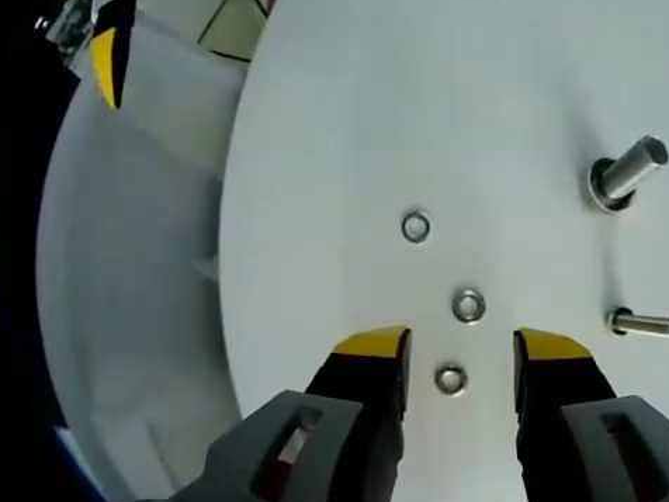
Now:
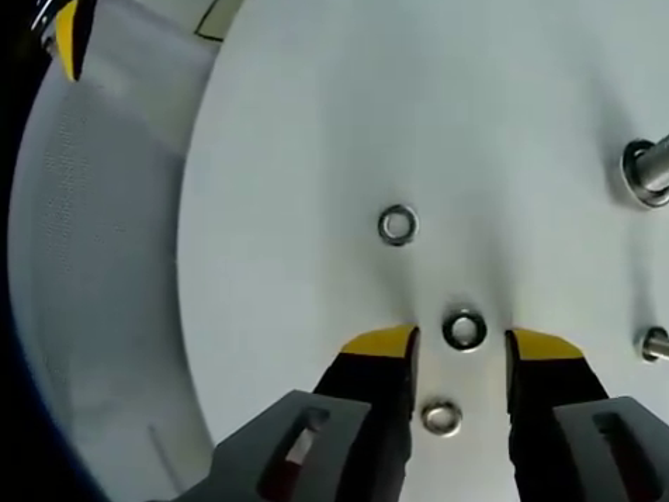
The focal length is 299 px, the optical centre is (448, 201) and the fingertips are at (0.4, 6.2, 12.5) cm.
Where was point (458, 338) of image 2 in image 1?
[464, 312]
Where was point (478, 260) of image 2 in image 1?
[479, 255]
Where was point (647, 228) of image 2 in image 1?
[613, 229]
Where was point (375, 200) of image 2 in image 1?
[395, 207]
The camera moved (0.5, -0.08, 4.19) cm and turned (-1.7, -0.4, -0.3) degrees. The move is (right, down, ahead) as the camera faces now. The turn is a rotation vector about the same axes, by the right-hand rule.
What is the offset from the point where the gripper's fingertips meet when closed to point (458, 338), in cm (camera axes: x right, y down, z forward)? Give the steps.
Same point in image 1: (464, 312)
Lens distortion: small
Corrected for the turn = (464, 312) rotated by (1.7, 0.4, 0.3) degrees = (465, 302)
Disparity in y = 302 − 338 = -36 px
Pixels from centre = 302 − 201 = 101 px
Depth = (focal length × move down − pixels from centre × move ahead) ÷ disparity = (299 × (-0.08) − 101 × 4.19) ÷ (-36) = (-23.92 − 423.19) ÷ (-36) = -447.11 ÷ (-36) = 12.4 cm
Right of the camera ≈ 0.4 cm
Down from the camera ≈ 6.1 cm
From the fingertips = (right, down, depth) − fingertips = (0.4, 6.1, 12.4) − (0.4, 6.2, 12.5) = (0.0, -0.1, -0.1) cm
Between the fingers? yes
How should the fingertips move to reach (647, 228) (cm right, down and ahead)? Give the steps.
Same point in image 1: (613, 229)
Lens distortion: too large to triangulate
Depth by eye ≈ 13.2 cm
Right of the camera ≈ 10.4 cm
Down from the camera ≈ 1.4 cm
From the fingertips = (right, down, depth) − fingertips = (10.4, 1.4, 13.2) − (0.4, 6.2, 12.5) = (10.0, -4.8, 0.7) cm
Between the fingers? no
